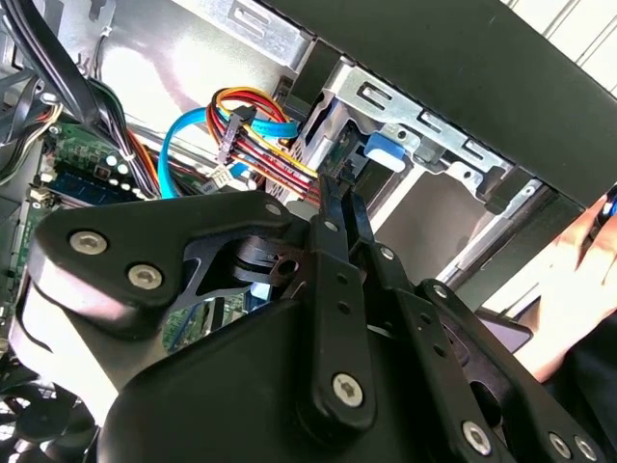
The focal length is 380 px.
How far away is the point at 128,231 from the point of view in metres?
0.078

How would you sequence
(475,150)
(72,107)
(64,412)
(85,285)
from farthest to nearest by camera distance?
(64,412) > (72,107) > (475,150) > (85,285)

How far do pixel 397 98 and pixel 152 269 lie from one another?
98 mm

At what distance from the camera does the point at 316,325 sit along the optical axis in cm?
7.5

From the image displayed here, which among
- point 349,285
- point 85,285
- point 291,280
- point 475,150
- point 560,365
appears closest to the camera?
point 85,285

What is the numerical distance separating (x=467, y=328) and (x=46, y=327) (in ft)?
0.325

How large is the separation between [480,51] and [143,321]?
123 mm

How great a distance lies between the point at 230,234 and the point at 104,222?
0.097ft

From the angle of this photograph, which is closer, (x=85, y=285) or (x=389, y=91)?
(x=85, y=285)

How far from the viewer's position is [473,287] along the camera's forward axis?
17.8cm

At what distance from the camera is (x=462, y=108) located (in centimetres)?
13.0

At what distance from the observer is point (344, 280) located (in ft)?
0.306

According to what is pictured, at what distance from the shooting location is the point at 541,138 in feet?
0.455

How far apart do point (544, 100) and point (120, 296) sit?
0.143 m

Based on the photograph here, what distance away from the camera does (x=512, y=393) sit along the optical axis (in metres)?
0.089

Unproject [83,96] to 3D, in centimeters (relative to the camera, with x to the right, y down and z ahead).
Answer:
(-10.2, -6.0, 17.2)

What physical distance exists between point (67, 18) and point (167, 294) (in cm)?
21.1

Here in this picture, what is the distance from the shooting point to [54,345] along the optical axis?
71 millimetres

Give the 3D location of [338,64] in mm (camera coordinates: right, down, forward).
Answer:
(10, -53, 123)

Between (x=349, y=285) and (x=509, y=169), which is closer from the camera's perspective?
(x=349, y=285)

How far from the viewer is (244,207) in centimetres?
10.5

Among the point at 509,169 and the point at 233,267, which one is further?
the point at 509,169

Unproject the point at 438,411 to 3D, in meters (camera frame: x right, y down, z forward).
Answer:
(0.023, 0.033, 0.068)
